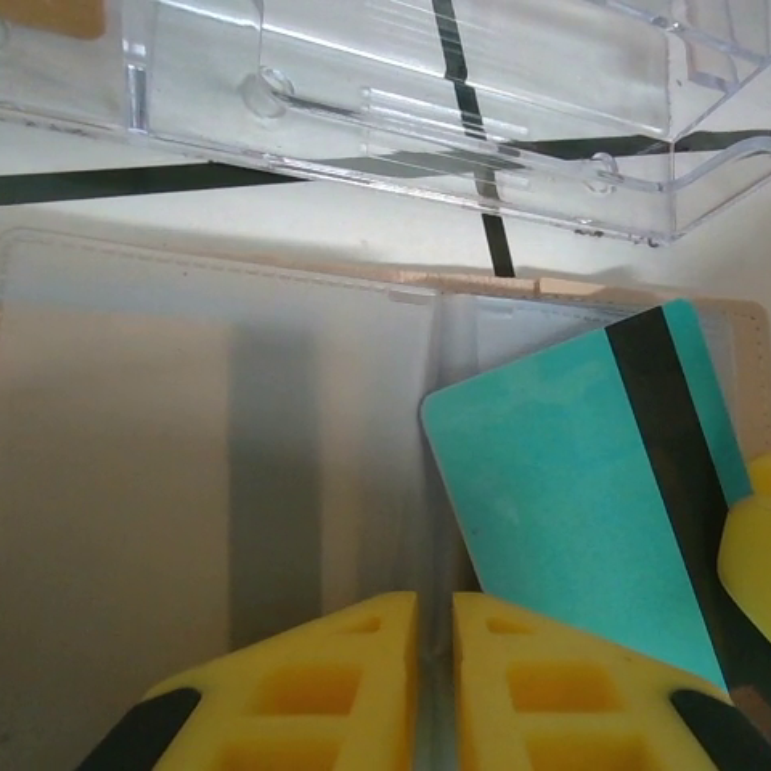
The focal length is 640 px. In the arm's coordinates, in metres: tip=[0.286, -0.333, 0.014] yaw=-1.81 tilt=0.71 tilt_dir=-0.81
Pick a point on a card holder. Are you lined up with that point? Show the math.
Card holder: pixel (126, 484)
Spot straight below the gripper: (433, 619)
Gap right in the image ~ -0.043 m
Gap up in the image ~ 0.020 m
Image right, in the arm's axes = (cos(yaw), sin(yaw)) = (cos(-1.81), sin(-1.81)) = (-0.237, -0.972)
Image up, in the arm's axes = (-sin(yaw), cos(yaw)) = (0.972, -0.237)
Move = gap right * image right + gap up * image up = -0.043 * (-0.237, -0.972) + 0.020 * (0.972, -0.237) = (0.030, 0.037) m
Goal = tip + move = (0.286, -0.333) + (0.030, 0.037) = (0.316, -0.296) m
Length of the move = sqrt(0.030**2 + 0.037**2) = 0.048 m
Lined up (within 0.02 m)? 0.048 >= 0.02, so no
